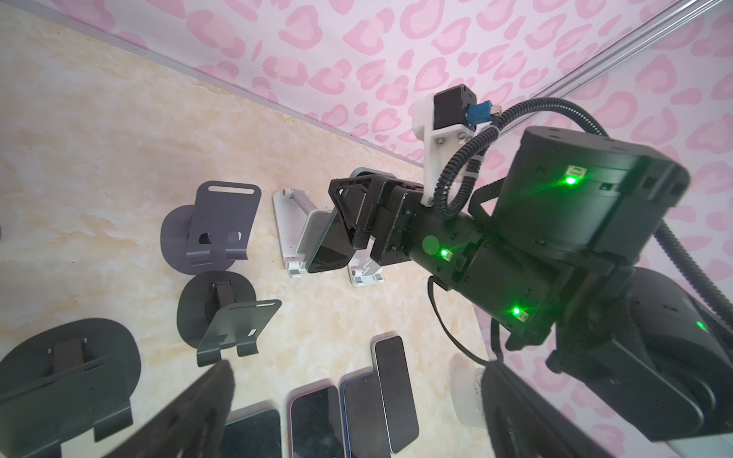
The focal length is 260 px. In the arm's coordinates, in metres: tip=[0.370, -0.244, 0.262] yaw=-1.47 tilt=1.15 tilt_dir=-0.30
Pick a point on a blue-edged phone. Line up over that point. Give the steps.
Blue-edged phone: at (367, 437)
Spot straight below the gripper: (193, 383)
Offset right in the picture ~ 0.232 m
Offset up in the picture ~ -0.061 m
Picture right, in the arm's axes = (cos(yaw), sin(yaw)) = (cos(-1.47), sin(-1.47)) = (0.101, -0.995)
Picture up, in the arm's axes = (-sin(yaw), cos(yaw)) = (0.995, 0.101)
Move = offset right * picture right + offset up * picture up = 0.232 * (0.101, -0.995) + (-0.061) * (0.995, 0.101) = (-0.037, -0.237) m
Target = tip + move = (0.370, -0.244) + (-0.037, -0.237) = (0.333, -0.481) m
Length of the move = sqrt((-0.037)**2 + (-0.237)**2) = 0.240 m
Lined up before the move (within 0.02 m)? 0.240 >= 0.02, so no
